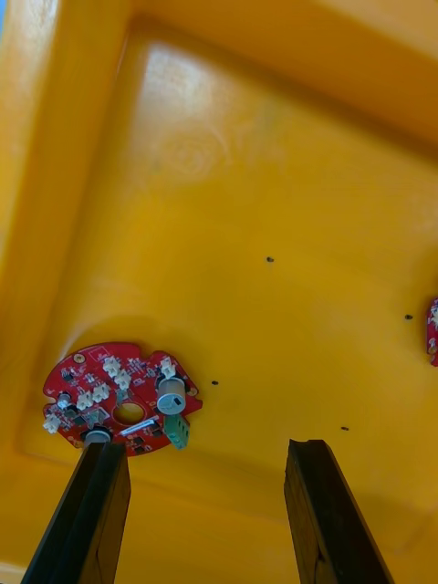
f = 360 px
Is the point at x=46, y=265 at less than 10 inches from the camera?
yes
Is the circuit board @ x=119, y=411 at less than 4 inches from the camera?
no
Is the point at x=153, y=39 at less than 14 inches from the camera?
yes
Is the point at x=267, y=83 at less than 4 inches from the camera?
no
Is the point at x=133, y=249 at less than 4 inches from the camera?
no
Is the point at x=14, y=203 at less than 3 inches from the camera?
no
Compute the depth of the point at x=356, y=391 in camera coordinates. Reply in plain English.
The point at x=356, y=391 is at a depth of 9.1 inches.
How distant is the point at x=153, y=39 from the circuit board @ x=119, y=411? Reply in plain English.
A string stretched from the circuit board @ x=119, y=411 to the point at x=153, y=39 would measure 8.1 inches.
